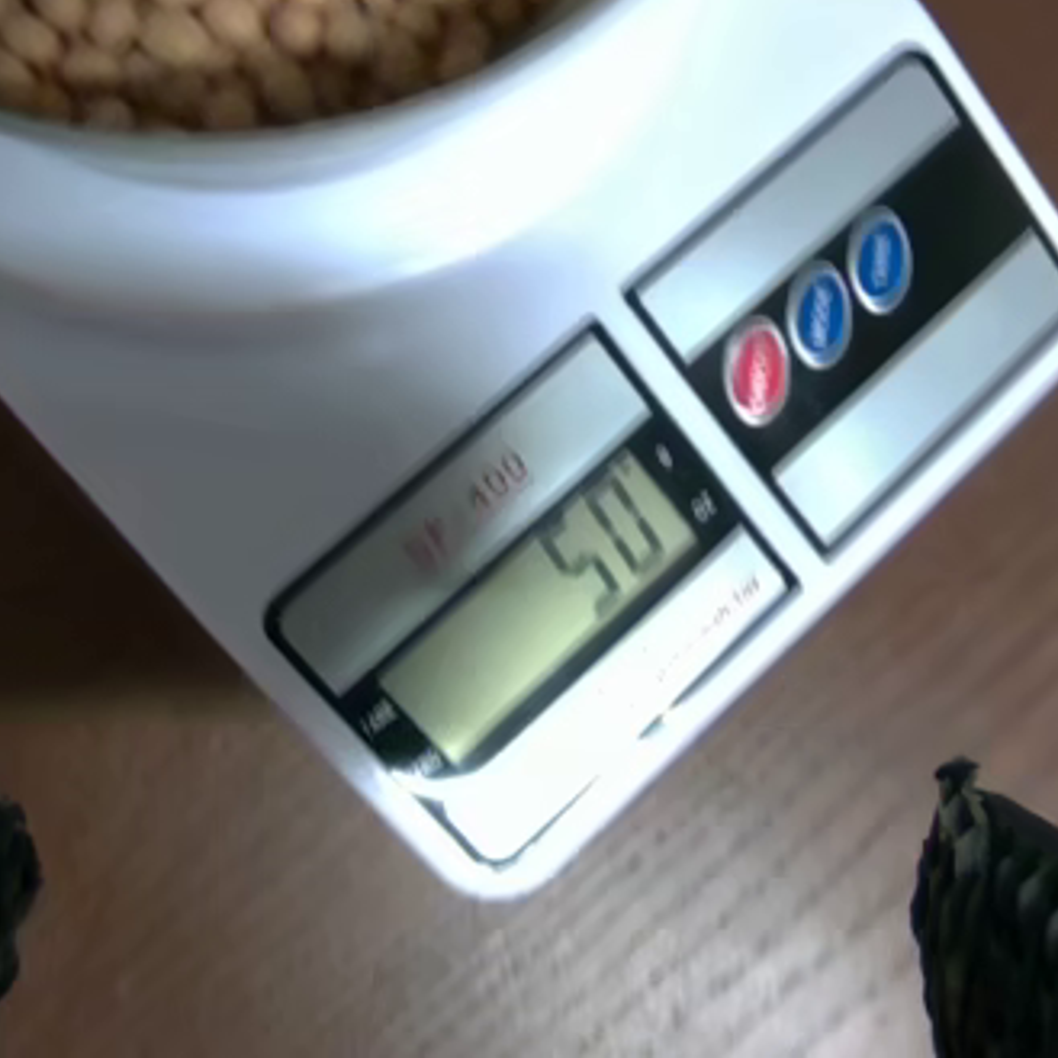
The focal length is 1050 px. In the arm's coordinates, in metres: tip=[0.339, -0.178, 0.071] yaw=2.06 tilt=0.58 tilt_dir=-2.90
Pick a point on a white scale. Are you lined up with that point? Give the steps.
White scale: pixel (509, 490)
Spot straight below the gripper: (411, 748)
Gap right in the picture ≈ 0.014 m
Gap up in the picture ≈ 0.039 m
Picture right, in the arm's axes = (cos(yaw), sin(yaw)) = (cos(2.06), sin(2.06)) = (-0.470, 0.883)
Picture up, in the arm's axes = (-sin(yaw), cos(yaw)) = (-0.883, -0.470)
Move = gap right × picture right + gap up × picture up = 0.014 × (-0.470, 0.883) + 0.039 × (-0.883, -0.470) = (-0.041, -0.006) m
New position = tip + move = (0.339, -0.178) + (-0.041, -0.006) = (0.298, -0.184) m
Distance to move = √((-0.041)² + (-0.006)²) = 0.041 m
Lined up (within 0.02 m)? 0.041 ≥ 0.02, so no
